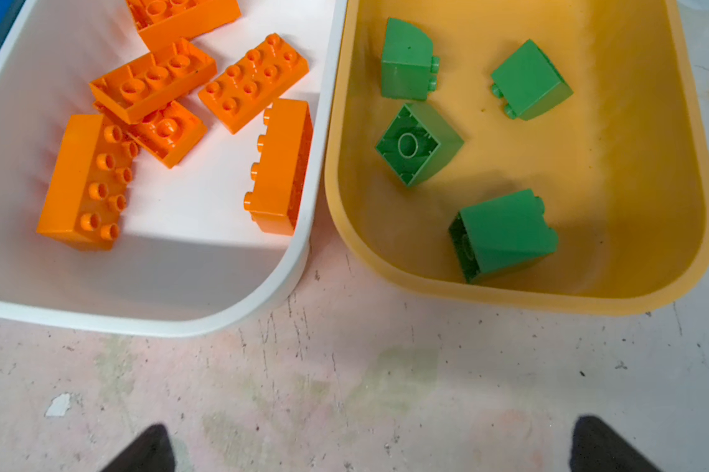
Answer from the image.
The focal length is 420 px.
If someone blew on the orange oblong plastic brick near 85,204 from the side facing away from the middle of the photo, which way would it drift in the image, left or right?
Right.
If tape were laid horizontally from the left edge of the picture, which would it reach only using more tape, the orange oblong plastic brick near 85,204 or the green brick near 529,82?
The green brick.
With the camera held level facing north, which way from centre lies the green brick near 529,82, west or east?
East.
